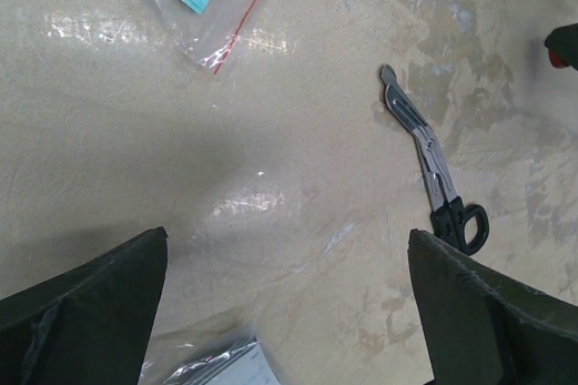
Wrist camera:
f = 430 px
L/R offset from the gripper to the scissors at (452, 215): Right 9.9 cm
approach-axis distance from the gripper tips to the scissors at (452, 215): 7.8 cm
